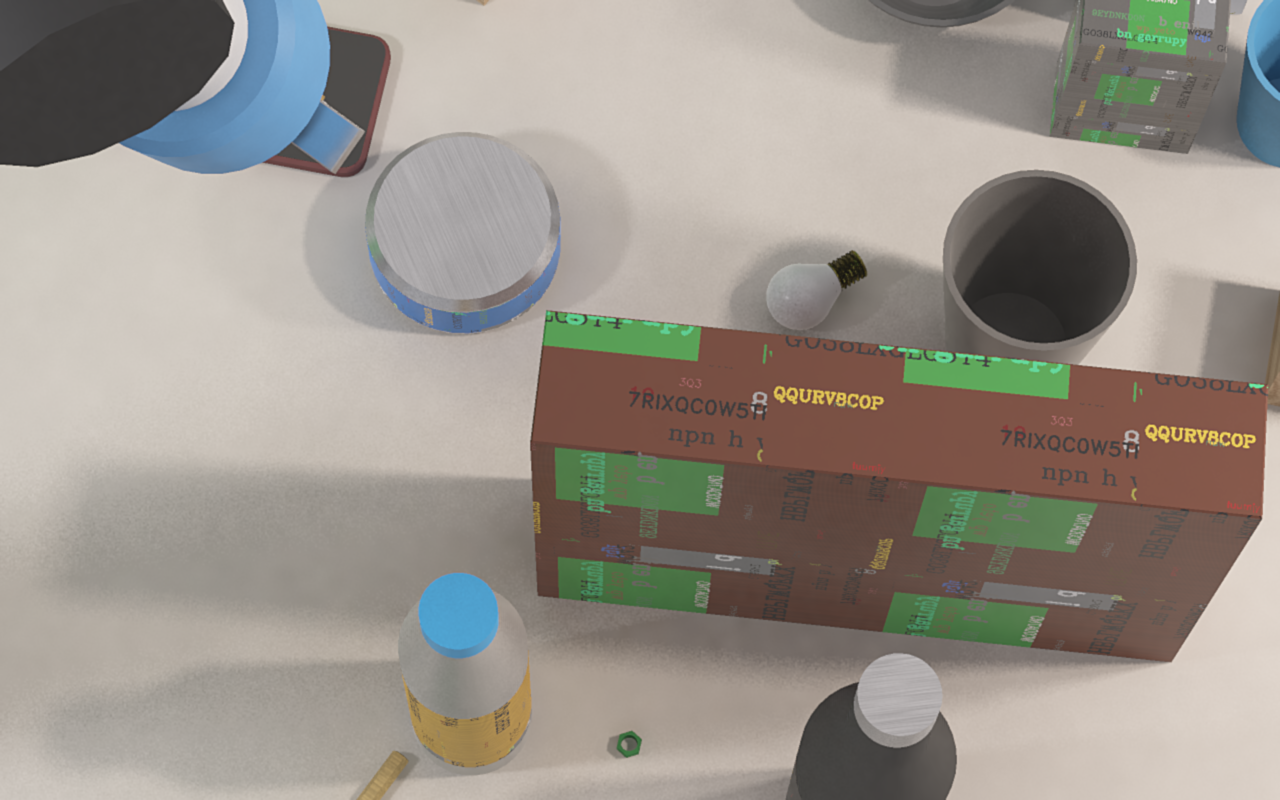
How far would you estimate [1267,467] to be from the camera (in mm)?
1443

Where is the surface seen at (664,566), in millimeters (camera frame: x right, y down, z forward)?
(10, 68, 1357)

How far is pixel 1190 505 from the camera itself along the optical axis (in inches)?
48.12

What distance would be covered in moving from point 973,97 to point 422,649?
1.323 ft

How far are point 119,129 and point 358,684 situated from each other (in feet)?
1.64

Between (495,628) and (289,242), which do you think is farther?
(289,242)

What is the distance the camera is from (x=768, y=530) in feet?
4.25

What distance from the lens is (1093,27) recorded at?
55.36 inches

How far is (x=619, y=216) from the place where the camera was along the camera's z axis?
1.48m

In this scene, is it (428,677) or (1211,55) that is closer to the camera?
(428,677)

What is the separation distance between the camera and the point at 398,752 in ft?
4.55

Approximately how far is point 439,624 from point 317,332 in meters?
0.25

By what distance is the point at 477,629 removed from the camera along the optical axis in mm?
1245

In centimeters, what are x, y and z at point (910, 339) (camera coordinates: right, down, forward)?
(11.9, -2.7, 146.1)

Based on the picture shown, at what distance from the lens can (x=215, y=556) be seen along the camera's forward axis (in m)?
1.42

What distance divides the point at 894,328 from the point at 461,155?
20.5 centimetres

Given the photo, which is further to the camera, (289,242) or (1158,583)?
(289,242)
